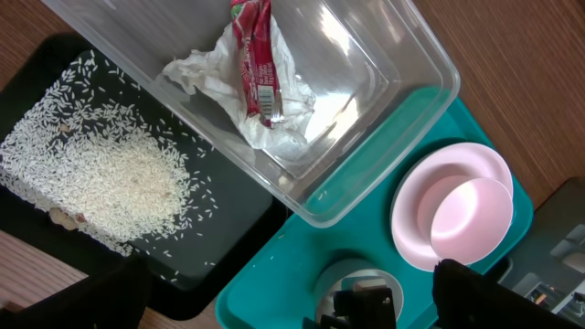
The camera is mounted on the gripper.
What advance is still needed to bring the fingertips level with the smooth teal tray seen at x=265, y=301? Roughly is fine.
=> The axial distance from the jaws to the smooth teal tray seen at x=265, y=301 is 20 cm.
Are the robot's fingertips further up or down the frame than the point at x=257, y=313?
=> In the frame, the robot's fingertips appear further up.
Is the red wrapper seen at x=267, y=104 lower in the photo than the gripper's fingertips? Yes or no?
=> No.
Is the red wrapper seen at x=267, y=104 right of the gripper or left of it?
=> To grasp the red wrapper seen at x=267, y=104, the jaws have to slide left.
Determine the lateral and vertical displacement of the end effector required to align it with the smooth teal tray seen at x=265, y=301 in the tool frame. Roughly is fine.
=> To line the gripper up with the smooth teal tray seen at x=265, y=301 in its own frame, it should move 4 cm left and 26 cm down.
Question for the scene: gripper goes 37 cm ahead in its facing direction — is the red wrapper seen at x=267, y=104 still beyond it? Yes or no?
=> no
